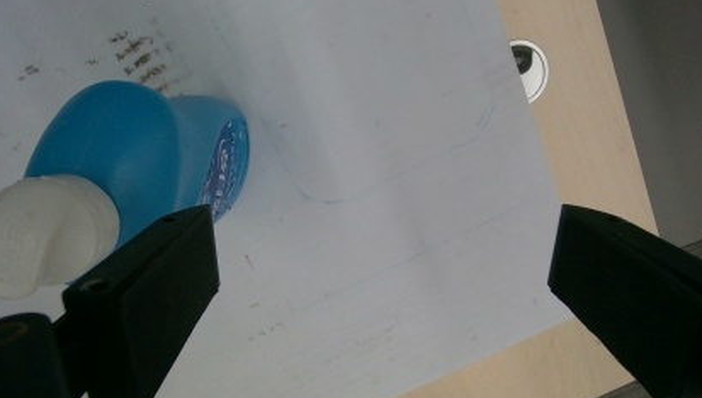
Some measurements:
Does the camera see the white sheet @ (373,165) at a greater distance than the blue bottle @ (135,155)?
Yes.
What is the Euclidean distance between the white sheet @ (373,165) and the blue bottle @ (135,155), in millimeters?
About 195 mm.
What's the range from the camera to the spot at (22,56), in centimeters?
26.7 cm or so.
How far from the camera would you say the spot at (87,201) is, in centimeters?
Approximately 11.2 cm.
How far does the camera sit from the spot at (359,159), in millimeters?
Depth: 299 mm.
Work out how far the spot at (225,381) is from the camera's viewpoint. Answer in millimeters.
329 mm, roughly.
